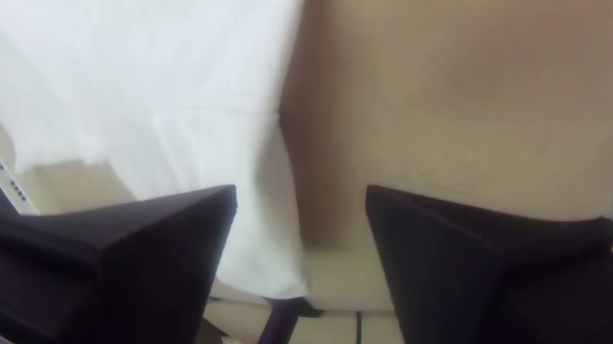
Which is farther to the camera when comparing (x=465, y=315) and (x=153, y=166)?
(x=153, y=166)

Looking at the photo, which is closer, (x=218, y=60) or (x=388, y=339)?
(x=218, y=60)

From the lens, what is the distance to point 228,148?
195 millimetres

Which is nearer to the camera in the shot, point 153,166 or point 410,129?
point 410,129

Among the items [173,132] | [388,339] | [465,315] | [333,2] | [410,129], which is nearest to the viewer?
[465,315]

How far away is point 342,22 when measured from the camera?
126mm

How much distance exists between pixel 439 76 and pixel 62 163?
42.0cm

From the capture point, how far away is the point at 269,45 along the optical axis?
0.143 m

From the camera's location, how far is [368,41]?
128 mm

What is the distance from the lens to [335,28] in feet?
0.421

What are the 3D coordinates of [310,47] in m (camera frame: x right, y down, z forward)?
(0.002, -0.055, 0.138)

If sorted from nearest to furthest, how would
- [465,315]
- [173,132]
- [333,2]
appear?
1. [465,315]
2. [333,2]
3. [173,132]

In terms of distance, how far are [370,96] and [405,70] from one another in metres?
0.021

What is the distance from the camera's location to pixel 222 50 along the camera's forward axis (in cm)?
15.3

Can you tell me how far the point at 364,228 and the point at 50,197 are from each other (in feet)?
1.844

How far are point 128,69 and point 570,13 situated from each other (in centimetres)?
24.6

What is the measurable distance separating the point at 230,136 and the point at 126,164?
0.454ft

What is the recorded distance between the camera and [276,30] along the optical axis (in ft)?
0.451

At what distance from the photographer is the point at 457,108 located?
135 millimetres

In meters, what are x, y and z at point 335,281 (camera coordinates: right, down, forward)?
(0.024, 0.094, 0.268)

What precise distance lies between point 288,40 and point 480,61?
8.6cm

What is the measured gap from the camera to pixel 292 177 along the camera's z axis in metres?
0.198

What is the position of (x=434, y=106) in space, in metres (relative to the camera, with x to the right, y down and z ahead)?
(0.058, -0.028, 0.138)
